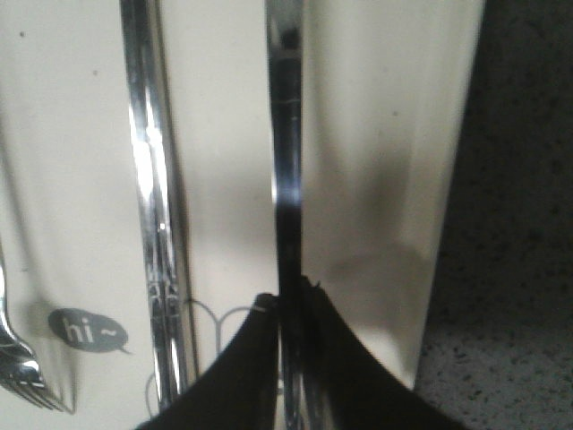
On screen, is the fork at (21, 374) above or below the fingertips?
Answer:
below
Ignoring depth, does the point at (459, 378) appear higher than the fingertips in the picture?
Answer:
no
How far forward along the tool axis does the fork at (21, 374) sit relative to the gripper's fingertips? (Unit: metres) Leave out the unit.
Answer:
0.028
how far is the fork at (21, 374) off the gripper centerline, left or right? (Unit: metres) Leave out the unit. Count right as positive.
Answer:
-0.096
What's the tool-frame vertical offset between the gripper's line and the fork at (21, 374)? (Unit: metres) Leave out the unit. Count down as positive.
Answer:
0.040
